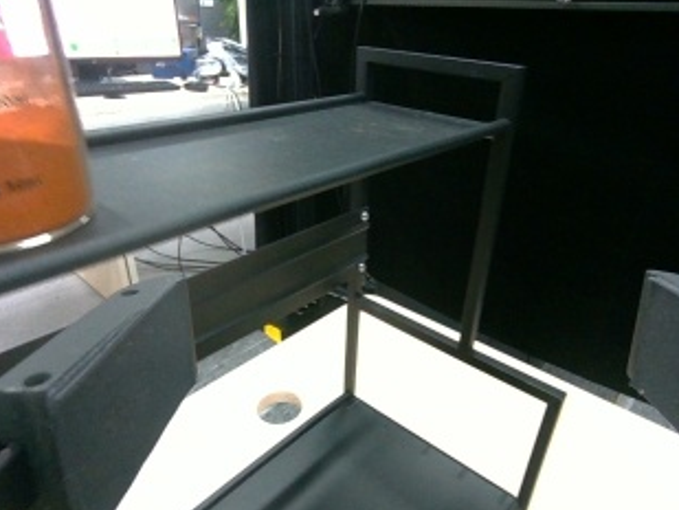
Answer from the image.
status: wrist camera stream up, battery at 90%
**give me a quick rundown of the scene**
A black two-tier metal rack stands on a light tabletop, with a clear container of orange contents at the left end of its upper shelf. Dark gripper fingers show at the left and right edges. Behind it are a black curtain-like backdrop and a bright, cluttered area with a screen and cables.

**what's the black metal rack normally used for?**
Holding or storing items on its shelves.

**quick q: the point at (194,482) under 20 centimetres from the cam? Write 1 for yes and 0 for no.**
0

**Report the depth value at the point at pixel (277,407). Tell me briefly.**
Around 51.6 centimetres.

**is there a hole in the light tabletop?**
Yes, a round one.

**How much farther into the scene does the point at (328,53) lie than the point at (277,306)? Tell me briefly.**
78.4 centimetres more distance.

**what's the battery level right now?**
The battery is at 90%.

